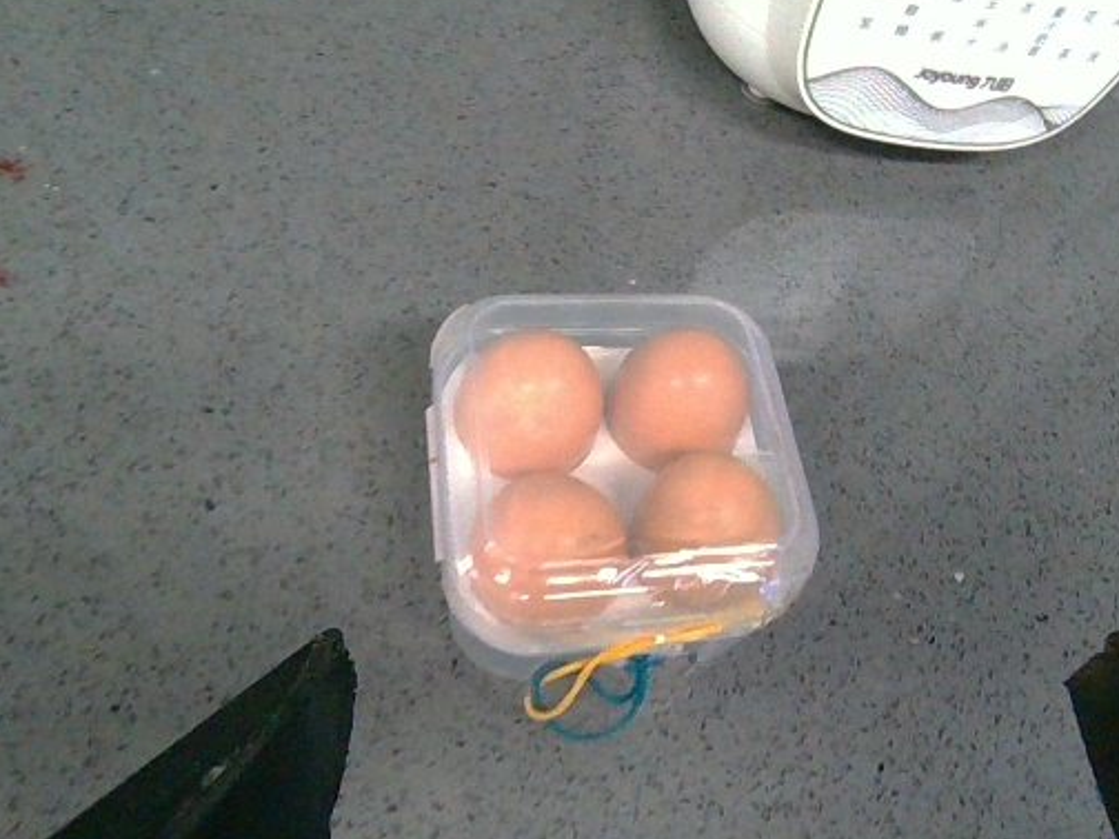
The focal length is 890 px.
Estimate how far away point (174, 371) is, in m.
0.281
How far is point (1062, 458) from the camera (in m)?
0.354
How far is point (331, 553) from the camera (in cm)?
26.4
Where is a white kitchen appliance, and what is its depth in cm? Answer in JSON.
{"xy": [978, 43], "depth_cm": 35.1}
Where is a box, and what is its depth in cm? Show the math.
Location: (647, 589)
Opposite edges: (431, 496), (798, 456)
Size in pixels = √((798 - 431)² + (496 - 456)²) = 369 px
Actual size ≈ 9.8 cm
Depth = focal length × actual size / size in pixels = 890 × 9.8 / 369 = 23.6 cm
